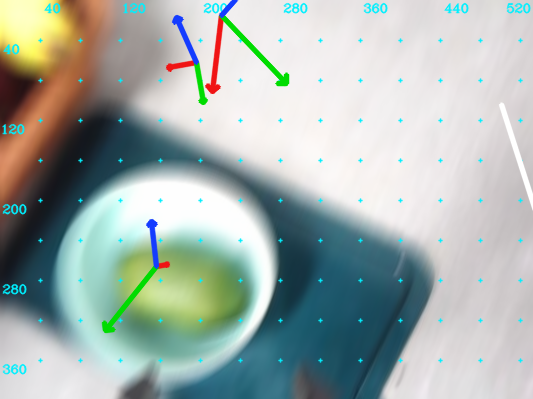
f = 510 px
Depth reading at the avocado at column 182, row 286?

287 mm

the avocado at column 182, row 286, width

44 mm

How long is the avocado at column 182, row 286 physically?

80 mm

